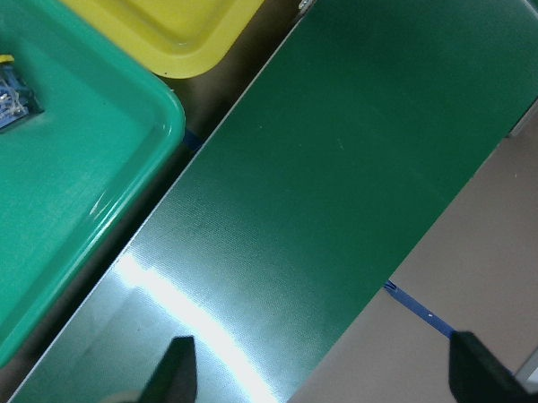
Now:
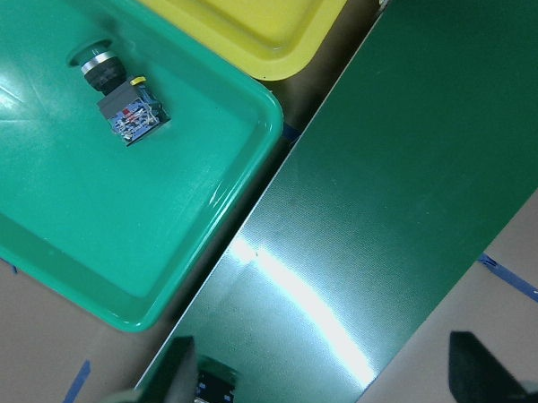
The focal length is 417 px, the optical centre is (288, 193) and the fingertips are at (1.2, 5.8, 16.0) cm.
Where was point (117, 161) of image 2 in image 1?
out of view
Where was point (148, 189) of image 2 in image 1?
[9, 195]
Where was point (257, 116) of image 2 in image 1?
[154, 117]
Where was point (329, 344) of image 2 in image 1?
[229, 373]
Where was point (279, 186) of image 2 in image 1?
[174, 199]
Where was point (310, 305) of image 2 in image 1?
[206, 332]
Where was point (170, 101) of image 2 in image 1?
[45, 90]
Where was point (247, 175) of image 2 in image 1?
[139, 185]
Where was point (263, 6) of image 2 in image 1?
out of view
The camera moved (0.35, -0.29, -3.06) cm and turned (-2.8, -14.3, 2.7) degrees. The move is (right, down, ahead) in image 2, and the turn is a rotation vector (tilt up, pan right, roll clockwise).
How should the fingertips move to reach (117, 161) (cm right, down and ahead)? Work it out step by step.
Match in image 1: out of view, so can't triangulate
Estimated depth ≈ 35.5 cm
Right of the camera = (x − centre x) × depth / focal length = (117 − 288) × 35.5 / 417 = -14.6 cm
Down from the camera = (y − centre y) × depth / focal length = (161 − 193) × 35.5 / 417 = -2.7 cm
From the fingertips = (right, down, depth) − fingertips = (-14.6, -2.7, 35.5) − (1.2, 5.8, 16.0) = (-15.8, -8.5, 19.5) cm
Would closing now pinch that exact spot? no
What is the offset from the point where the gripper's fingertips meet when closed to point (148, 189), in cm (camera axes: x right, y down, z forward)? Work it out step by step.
Match in image 1: (9, 195)
Lens distortion: small
With the camera's turn undone = (9, 195) rotated by (2.8, 14.3, -2.7) degrees = (140, 185)
Parallax in x = 140 − 148 = -8 px, too small to triangulate
Estimated depth ≈ 35.9 cm
Right of the camera = (x − centre x) × depth / focal length = (148 − 288) × 35.9 / 417 = -12.1 cm
Down from the camera = (y − centre y) × depth / focal length = (189 − 193) × 35.9 / 417 = -0.3 cm
From the fingertips = (right, down, depth) − fingertips = (-12.1, -0.3, 35.9) − (1.2, 5.8, 16.0) = (-13.3, -6.1, 19.9) cm
Would closing now pinch that exact spot? no
